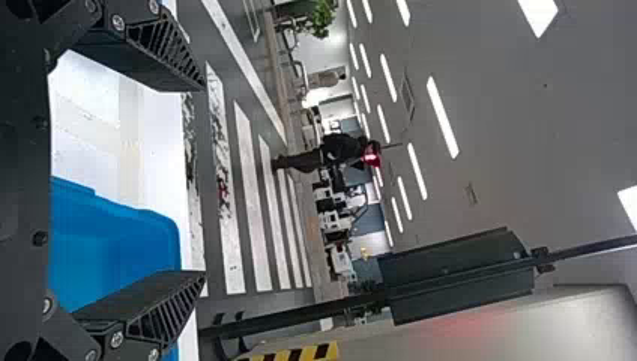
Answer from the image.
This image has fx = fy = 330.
nearer of point column 427, row 248 and point column 341, row 336: point column 427, row 248
sensor-to-point column 230, row 65 distance (meters): 4.2
nearest pick (point column 217, row 75, point column 382, row 268): point column 382, row 268
